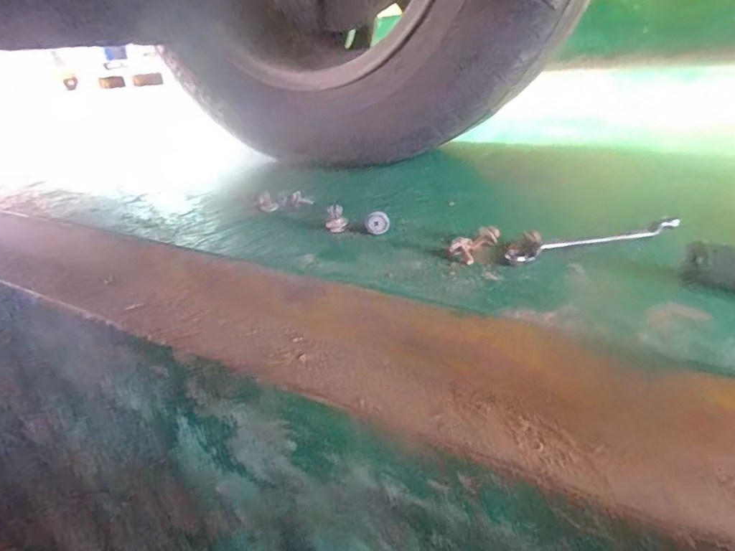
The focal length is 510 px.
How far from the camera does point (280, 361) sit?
1.282ft

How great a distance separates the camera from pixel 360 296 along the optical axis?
14.69 inches

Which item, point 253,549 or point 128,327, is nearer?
point 128,327

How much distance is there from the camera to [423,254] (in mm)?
400

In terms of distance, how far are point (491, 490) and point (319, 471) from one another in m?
0.145

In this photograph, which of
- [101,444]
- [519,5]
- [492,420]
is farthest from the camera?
[101,444]

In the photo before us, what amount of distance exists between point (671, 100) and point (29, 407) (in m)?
1.499

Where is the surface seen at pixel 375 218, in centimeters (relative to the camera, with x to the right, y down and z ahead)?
(0.7, -4.8, 43.2)

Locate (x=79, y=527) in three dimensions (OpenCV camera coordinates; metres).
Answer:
(-0.345, 0.302, 0.625)

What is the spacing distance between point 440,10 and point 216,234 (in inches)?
12.28

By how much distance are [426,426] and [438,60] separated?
0.379 meters

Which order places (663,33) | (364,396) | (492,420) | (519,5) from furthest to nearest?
(663,33), (519,5), (364,396), (492,420)

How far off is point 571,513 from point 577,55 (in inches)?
69.19

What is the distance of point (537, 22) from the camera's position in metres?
0.475

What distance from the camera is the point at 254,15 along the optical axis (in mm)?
682

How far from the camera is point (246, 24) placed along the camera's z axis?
0.699 m

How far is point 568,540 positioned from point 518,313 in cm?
12.6

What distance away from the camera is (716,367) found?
0.814 feet

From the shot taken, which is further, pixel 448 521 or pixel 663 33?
pixel 663 33

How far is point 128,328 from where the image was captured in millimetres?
472

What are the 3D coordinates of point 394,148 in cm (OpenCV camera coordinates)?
(3.2, -14.9, 59.8)

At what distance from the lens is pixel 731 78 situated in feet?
3.977

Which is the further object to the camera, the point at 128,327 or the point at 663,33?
the point at 663,33
